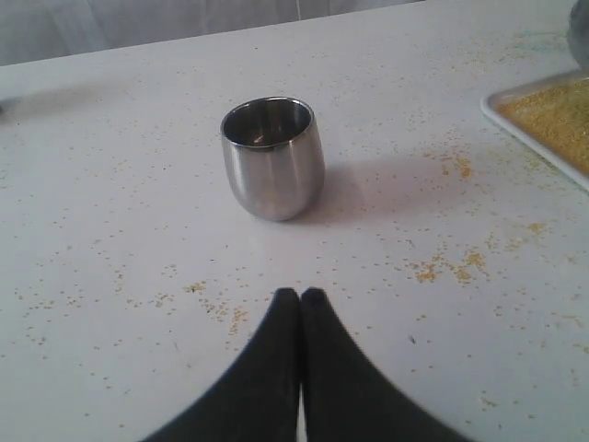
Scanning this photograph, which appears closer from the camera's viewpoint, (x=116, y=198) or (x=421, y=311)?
(x=421, y=311)

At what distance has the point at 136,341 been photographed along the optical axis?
0.945ft

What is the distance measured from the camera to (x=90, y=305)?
314mm

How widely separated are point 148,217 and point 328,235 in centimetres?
15.1

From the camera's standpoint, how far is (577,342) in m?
0.254

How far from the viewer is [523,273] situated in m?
0.291

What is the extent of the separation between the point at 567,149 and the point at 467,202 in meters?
0.103

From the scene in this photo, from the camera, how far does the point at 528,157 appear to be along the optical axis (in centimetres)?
37.6

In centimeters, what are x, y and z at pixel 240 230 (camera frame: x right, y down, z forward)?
(-4.1, 2.3, 35.1)

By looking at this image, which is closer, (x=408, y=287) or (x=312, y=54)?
(x=408, y=287)

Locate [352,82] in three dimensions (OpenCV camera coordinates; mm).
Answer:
(66, -133, 510)

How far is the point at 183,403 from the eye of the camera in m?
0.254

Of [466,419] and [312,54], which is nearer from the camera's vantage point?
[466,419]

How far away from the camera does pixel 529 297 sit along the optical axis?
278mm

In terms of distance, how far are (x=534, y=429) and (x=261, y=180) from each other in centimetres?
21.2

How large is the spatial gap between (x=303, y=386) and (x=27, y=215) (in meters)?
0.380

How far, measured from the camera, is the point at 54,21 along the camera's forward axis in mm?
738
